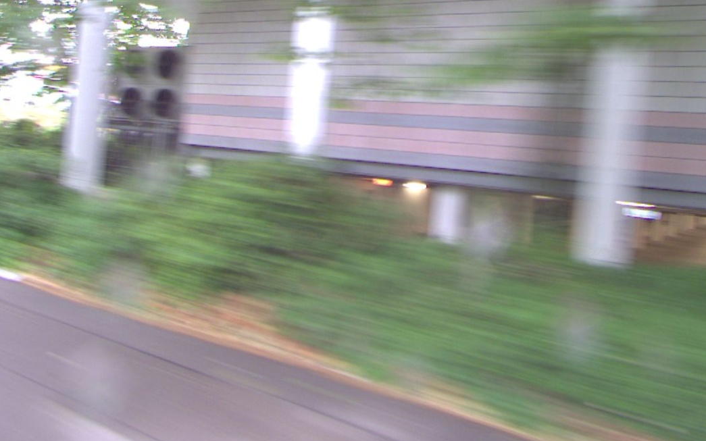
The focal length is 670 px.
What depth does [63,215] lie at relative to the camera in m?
7.32

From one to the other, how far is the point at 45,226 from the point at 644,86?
31.4ft

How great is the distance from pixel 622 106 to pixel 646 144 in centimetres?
226

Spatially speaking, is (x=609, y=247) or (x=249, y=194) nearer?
(x=249, y=194)

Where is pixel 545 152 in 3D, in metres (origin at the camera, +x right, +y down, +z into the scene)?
(1.53, -0.52, 5.24)

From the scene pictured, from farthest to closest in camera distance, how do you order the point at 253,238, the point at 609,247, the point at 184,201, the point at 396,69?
the point at 396,69 → the point at 609,247 → the point at 184,201 → the point at 253,238

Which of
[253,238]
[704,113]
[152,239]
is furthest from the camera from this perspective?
[704,113]

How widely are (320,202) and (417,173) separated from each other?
8.19 metres

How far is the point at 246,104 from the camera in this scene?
52.8 ft

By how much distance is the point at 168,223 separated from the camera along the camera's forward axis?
636 centimetres

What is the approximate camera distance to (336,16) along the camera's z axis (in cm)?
730

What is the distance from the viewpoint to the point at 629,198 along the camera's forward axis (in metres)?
11.7

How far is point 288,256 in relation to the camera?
5.66m

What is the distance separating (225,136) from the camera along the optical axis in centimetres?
1648

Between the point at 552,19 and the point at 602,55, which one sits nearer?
the point at 602,55

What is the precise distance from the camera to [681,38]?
12.8ft

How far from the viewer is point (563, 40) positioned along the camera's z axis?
3574 millimetres

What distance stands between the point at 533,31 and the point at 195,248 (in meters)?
3.25

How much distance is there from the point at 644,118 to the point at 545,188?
7.28m

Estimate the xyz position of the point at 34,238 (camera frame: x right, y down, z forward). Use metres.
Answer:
(-3.41, 0.18, 7.19)

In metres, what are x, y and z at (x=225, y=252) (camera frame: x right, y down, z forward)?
(-1.07, 0.25, 5.65)

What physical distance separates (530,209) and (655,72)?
741 cm

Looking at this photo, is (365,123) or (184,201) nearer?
(184,201)
